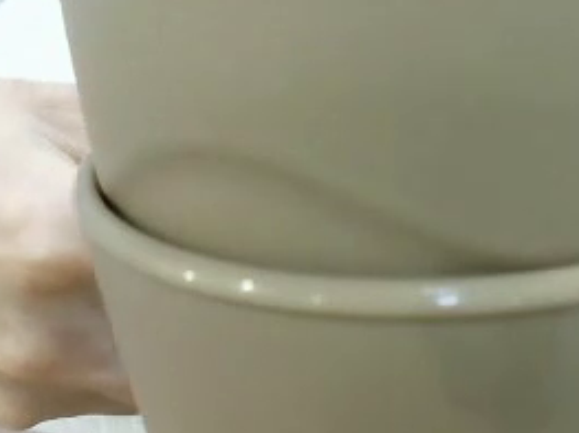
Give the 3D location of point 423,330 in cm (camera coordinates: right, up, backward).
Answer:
(1.0, -0.9, -6.1)

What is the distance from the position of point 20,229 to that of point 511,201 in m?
0.14

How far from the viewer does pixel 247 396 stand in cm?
7.0

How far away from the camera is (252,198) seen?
2.53 inches

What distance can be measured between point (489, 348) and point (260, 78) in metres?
0.03

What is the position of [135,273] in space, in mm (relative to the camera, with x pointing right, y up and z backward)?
(-14, -5, -71)

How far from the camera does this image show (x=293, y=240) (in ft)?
0.21

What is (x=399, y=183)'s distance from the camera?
0.06 metres

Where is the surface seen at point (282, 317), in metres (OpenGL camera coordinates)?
(-0.001, -0.008, -0.064)

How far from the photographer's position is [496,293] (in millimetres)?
60

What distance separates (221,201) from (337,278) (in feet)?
0.04

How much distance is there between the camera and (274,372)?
0.07 meters

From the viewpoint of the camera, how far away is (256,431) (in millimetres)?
71

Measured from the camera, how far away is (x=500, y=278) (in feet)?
0.20

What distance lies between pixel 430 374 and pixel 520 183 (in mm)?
17

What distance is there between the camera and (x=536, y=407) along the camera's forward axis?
0.06m

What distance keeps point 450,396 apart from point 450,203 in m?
0.02
